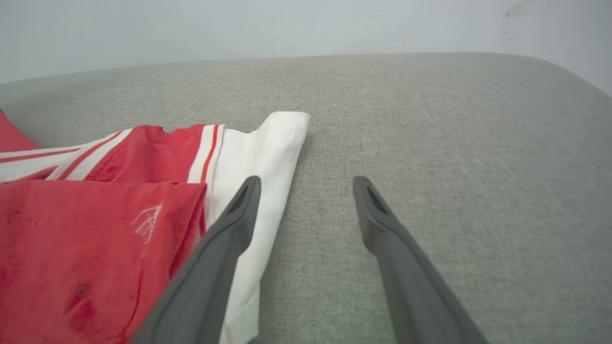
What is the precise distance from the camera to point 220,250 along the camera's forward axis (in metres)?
0.071

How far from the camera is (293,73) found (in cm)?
28.9

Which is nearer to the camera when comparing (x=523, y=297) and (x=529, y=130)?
(x=523, y=297)

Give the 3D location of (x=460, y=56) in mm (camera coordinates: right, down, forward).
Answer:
(216, -158, 317)

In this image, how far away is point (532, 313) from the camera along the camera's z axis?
102 millimetres

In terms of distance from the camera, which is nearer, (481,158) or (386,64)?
(481,158)

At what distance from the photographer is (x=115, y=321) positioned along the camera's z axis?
0.093 meters

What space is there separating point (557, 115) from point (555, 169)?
86 mm

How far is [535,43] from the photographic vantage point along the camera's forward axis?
447mm

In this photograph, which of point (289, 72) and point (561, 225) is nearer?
point (561, 225)

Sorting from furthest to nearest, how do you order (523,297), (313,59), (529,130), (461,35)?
(461,35)
(313,59)
(529,130)
(523,297)

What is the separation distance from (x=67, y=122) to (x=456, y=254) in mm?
369

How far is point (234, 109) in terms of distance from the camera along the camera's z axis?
0.751ft

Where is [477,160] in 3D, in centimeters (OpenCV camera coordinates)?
(12.6, -0.7, 16.6)

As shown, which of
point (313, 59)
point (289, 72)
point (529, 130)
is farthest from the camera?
point (313, 59)

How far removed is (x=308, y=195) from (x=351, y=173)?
0.116ft

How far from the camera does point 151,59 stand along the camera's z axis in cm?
53.0

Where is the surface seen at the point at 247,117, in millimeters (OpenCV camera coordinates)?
(-53, -49, 219)

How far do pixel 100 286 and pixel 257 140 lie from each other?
11.7 cm

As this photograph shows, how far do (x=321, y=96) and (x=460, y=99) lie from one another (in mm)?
137

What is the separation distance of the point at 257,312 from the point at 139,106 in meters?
0.252

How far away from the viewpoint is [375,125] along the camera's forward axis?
19.9 cm

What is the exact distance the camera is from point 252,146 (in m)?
0.172
